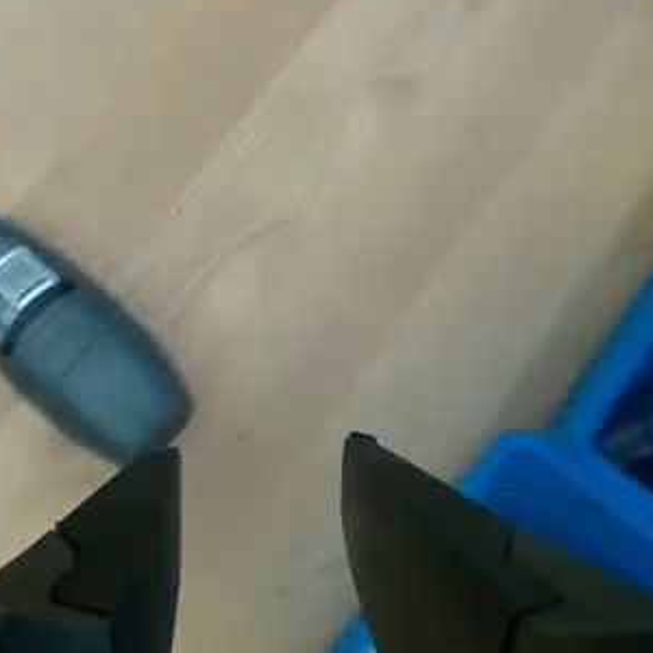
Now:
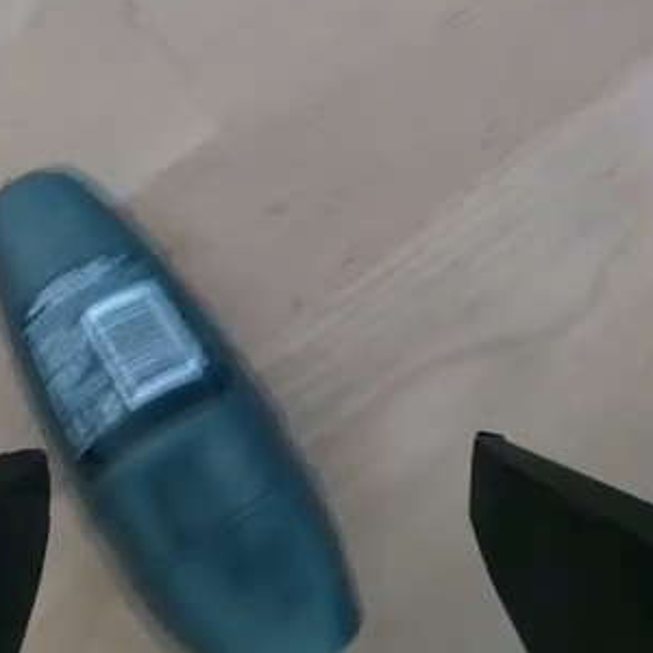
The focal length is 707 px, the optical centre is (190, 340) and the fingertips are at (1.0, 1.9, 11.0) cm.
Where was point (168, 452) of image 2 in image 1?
[42, 326]
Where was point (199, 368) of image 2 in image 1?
[54, 282]
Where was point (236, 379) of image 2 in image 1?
[82, 285]
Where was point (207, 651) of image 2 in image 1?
[97, 434]
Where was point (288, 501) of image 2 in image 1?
[124, 339]
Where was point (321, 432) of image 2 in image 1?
[170, 314]
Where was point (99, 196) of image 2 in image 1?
out of view
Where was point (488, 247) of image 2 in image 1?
[243, 175]
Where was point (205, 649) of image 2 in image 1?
[95, 433]
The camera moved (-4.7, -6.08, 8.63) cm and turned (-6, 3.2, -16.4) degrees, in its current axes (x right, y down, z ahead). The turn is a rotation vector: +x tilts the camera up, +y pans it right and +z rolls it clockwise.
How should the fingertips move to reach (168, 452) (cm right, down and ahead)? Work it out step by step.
Match in image 1: (42, 326)
Lens distortion: small
Without the rotation = (42, 326) rotated by (6, -3.2, 16.4) degrees = (20, 204)
Shift in y = 204 - 452 = -248 px
Pixels from centre = 204 - 340 = -136 px
Depth = (focal length * move down - pixels from centre * move ahead) / shift = (707 * (-6.08) - (-136) * 8.63) / (-248) = (-4298.56 - (-1173.68)) / (-248) = -3124.88 / (-248) = 12.6 cm
Right of the camera = (x - centre x) * depth / focal length = (168 - 190) * 12.6 / 707 = -0.4 cm
Down from the camera = (y - centre y) * depth / focal length = (452 - 340) * 12.6 / 707 = 2.0 cm
From the fingertips = (right, down, depth) - fingertips = (-0.4, 2.0, 12.6) - (1.0, 1.9, 11.0) = (-1.4, 0.1, 1.6) cm
Is that point where the fingertips would close? no
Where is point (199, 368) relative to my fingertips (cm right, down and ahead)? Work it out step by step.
Match in image 1: (54, 282)
Lens distortion: small
Without the rotation = (54, 282) rotated by (6, -3.2, 16.4) degrees = (44, 163)
Shift in y = 163 - 368 = -205 px
Pixels from centre = 163 - 340 = -177 px
Depth = (focal length * move down - pixels from centre * move ahead) / shift = (707 * (-6.08) - (-177) * 8.63) / (-205) = (-4298.56 - (-1527.51)) / (-205) = -2771.05 / (-205) = 13.5 cm
Right of the camera = (x - centre x) * depth / focal length = (199 - 190) * 13.5 / 707 = 0.2 cm
Down from the camera = (y - centre y) * depth / focal length = (368 - 340) * 13.5 / 707 = 0.5 cm
From the fingertips = (right, down, depth) - fingertips = (0.2, 0.5, 13.5) - (1.0, 1.9, 11.0) = (-0.8, -1.4, 2.5) cm
Is that point where the fingertips would close? no
